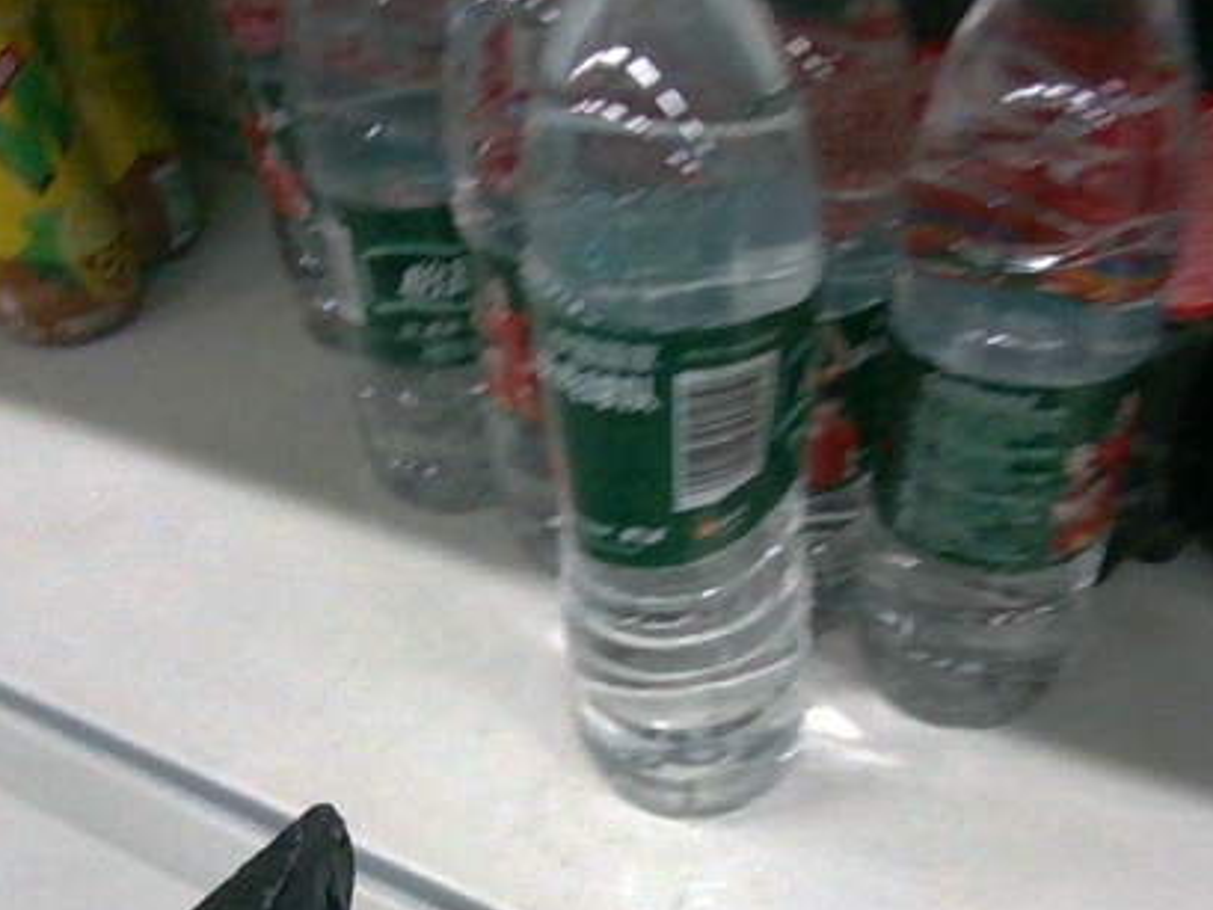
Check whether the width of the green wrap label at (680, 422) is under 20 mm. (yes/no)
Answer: no
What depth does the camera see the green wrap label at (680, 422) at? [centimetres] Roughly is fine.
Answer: 23 cm
